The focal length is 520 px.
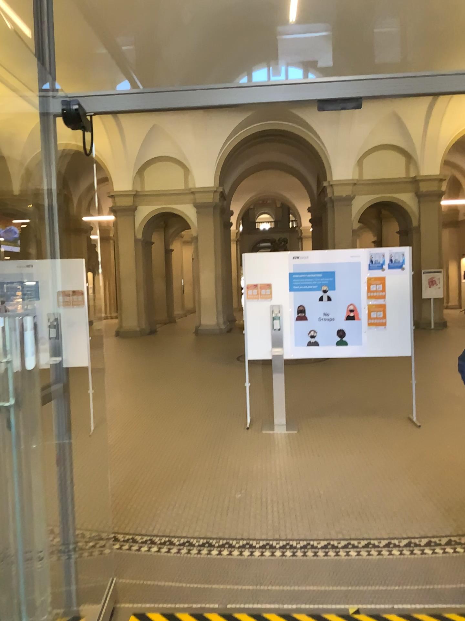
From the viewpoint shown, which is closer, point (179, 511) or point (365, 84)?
point (365, 84)

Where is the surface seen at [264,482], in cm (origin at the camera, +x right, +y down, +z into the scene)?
(25, 140, 404)

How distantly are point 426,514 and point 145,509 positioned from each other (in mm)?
1897

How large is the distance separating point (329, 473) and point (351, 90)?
299cm

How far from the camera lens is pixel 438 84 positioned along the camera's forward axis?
2.33m

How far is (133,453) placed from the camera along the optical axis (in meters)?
4.79

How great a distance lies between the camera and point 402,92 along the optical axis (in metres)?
2.36

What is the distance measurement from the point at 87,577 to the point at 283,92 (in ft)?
8.75

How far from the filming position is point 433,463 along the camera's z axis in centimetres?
428

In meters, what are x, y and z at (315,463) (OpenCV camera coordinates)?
(0.72, 1.37, 4.44)

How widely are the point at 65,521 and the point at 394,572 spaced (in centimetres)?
175

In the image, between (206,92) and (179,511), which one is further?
(179,511)

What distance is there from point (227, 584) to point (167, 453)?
2.19 meters

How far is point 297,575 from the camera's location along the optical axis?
107 inches

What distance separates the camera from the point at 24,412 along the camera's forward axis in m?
1.46

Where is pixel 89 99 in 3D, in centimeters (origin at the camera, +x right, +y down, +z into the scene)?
(-67, -96, 243)

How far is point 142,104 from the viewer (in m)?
2.36

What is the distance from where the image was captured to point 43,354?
1490 mm

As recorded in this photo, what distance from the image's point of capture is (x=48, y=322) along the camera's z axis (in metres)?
1.50

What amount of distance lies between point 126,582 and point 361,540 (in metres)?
1.35
